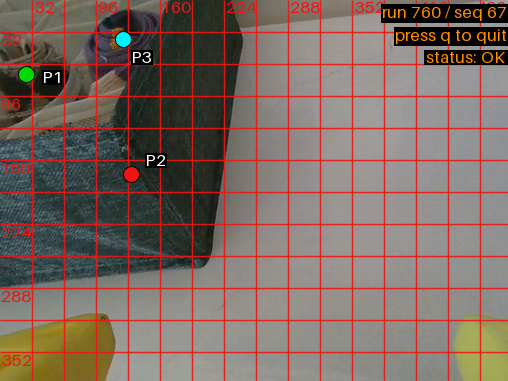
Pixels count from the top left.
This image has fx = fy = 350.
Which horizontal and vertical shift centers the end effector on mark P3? Left 8.7cm, then up 7.2cm
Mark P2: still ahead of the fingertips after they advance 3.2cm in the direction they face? Yes
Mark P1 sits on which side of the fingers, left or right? Left
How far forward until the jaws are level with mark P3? Approx. 13.7cm
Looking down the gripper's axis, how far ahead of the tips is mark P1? Approx. 14.8cm
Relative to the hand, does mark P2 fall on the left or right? Left
